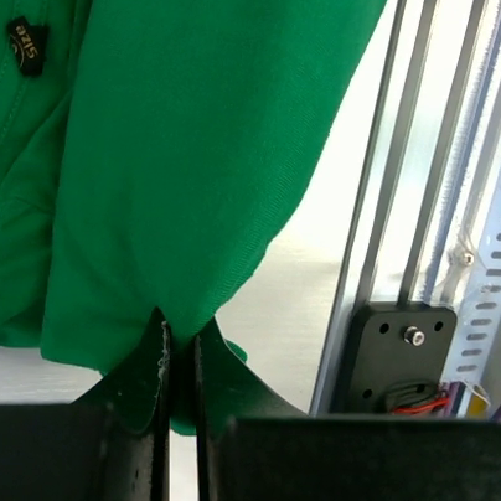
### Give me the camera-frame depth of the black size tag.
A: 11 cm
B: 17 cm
B

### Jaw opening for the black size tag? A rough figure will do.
1 cm

